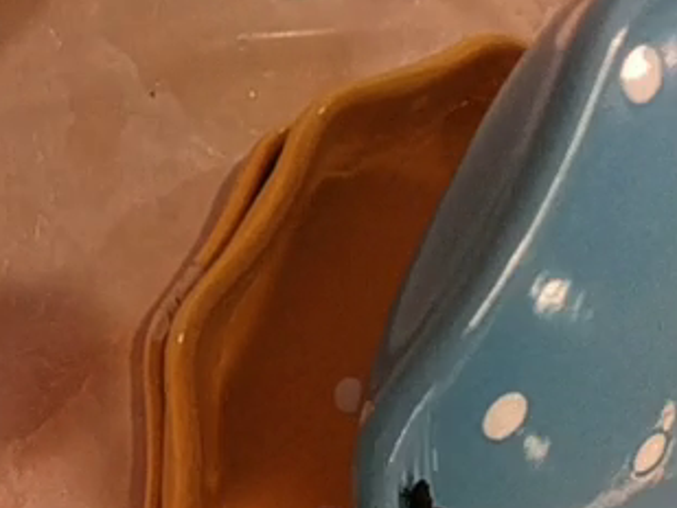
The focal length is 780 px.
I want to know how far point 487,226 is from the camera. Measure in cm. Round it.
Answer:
7 cm.
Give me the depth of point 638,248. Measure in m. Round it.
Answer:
0.10 m.
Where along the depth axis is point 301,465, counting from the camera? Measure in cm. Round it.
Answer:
15 cm.
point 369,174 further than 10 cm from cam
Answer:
Yes.
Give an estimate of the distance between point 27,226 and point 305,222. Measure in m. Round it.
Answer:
0.06 m.
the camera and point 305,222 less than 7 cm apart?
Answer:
No.
